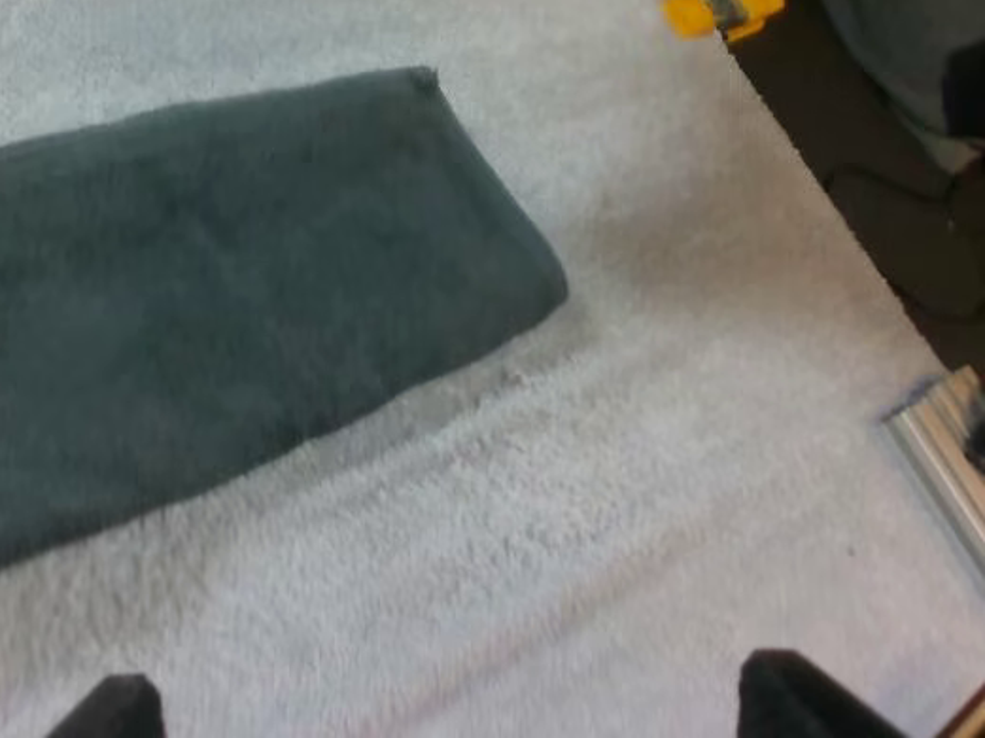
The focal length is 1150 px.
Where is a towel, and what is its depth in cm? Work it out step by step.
Location: (155, 313)
Opposite edges: (100, 127), (229, 477)
Apparent size = sqrt((229 - 100)^2 + (477 - 127)^2) = 373 px
True size ≈ 12.0 cm
Depth = focal length * true size / apparent size = 1150 * 12.0 / 373 = 37.0 cm
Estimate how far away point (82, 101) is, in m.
0.373
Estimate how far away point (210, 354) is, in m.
0.362
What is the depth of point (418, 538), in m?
0.378
